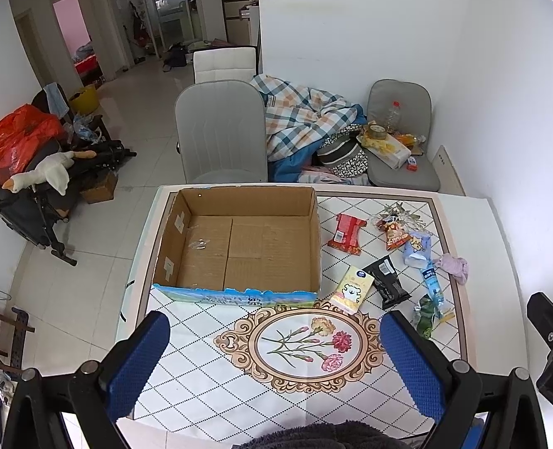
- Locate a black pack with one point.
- (388, 282)
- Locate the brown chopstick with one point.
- no brown chopstick in view
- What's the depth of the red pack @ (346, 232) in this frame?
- 61.6 cm
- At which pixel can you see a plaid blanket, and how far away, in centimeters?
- (302, 117), 103.6 cm
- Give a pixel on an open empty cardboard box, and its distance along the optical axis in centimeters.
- (239, 241), 61.7 cm
